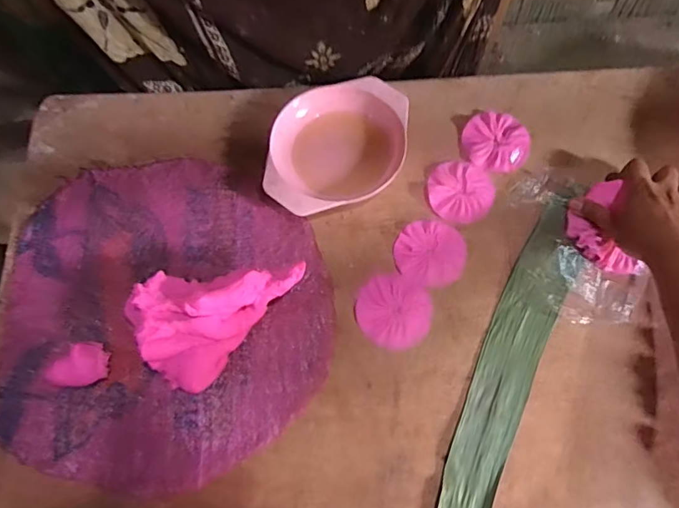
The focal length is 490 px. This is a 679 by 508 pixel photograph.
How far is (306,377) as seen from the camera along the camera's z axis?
1.570 feet

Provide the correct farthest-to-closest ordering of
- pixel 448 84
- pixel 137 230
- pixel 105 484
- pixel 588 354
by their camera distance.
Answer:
pixel 448 84 > pixel 137 230 > pixel 588 354 > pixel 105 484

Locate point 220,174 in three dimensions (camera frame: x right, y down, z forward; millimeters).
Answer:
(-134, -90, 563)

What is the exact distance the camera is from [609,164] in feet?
1.829

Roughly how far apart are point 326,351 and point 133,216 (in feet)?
0.847

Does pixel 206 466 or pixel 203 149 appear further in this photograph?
pixel 203 149

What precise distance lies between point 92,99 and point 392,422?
1.683 feet

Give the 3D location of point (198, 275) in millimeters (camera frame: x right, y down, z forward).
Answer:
(-146, 23, 517)

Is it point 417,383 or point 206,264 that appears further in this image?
point 206,264

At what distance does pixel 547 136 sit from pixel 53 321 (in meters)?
0.571

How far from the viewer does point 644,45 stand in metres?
0.709

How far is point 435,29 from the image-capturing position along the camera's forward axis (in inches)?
21.63

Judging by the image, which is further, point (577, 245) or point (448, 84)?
point (448, 84)

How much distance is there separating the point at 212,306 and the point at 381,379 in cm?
17.3

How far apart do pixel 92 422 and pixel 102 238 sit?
0.612 ft

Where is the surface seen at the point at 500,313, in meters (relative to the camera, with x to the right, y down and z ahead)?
(0.166, 0.062, 0.498)

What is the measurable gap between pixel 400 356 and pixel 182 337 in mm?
205

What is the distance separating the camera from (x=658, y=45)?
707mm

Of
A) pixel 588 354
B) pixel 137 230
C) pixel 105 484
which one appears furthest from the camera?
pixel 137 230

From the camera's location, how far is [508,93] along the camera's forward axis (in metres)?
0.589

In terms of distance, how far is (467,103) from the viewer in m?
0.586

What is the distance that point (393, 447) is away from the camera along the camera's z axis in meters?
0.455

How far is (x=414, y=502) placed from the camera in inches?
17.24
